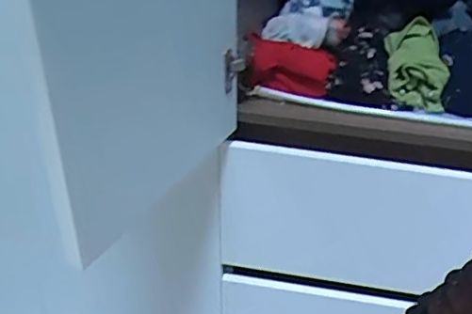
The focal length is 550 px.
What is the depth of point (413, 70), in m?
0.864
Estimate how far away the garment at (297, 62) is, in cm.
85.6
